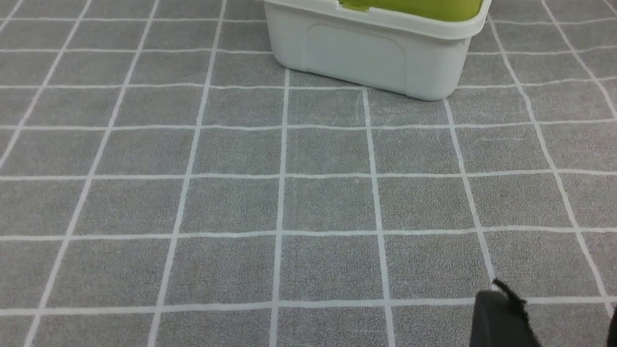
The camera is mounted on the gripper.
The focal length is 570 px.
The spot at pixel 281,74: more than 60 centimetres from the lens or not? No.
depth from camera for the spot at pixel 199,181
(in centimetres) 32.0 centimetres.
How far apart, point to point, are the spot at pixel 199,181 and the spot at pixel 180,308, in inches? 3.3 inches.
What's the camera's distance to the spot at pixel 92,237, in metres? 0.289 metres.
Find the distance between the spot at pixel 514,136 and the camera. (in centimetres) 35.6 centimetres.
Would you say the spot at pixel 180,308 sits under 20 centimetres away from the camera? No.
